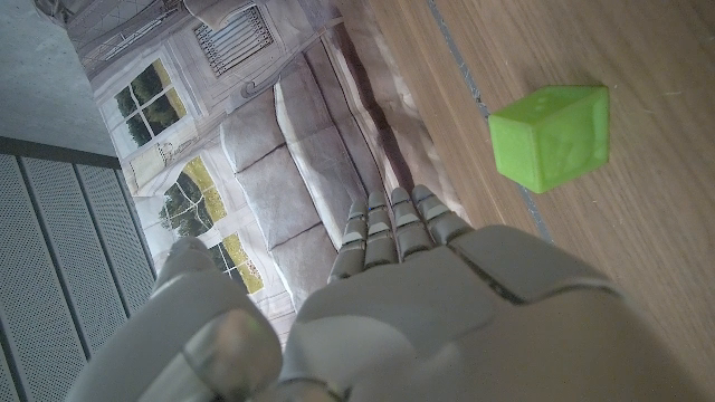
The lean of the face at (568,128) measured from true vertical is 1°.
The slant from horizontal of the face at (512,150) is 2°.
